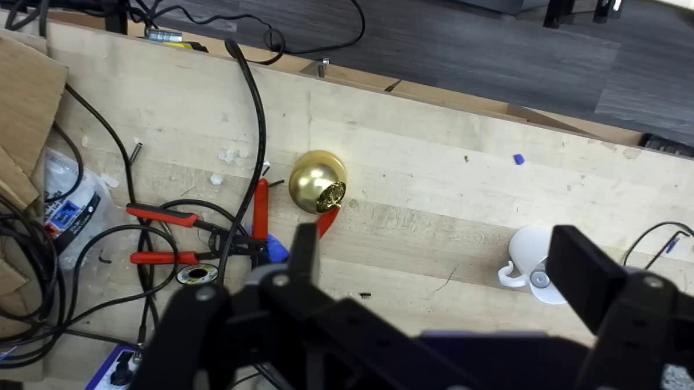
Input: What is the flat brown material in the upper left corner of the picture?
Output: Cardboard
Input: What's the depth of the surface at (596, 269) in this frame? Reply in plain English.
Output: It's 5.0 inches away.
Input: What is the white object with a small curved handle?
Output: A mug
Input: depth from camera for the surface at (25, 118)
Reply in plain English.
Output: 19.2 inches.
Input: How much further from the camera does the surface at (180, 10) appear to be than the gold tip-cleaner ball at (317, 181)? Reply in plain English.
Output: 33.0 inches more distance.
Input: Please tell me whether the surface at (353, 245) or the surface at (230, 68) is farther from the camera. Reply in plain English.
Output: That's the surface at (353, 245).
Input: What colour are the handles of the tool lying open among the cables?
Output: The handles are red.
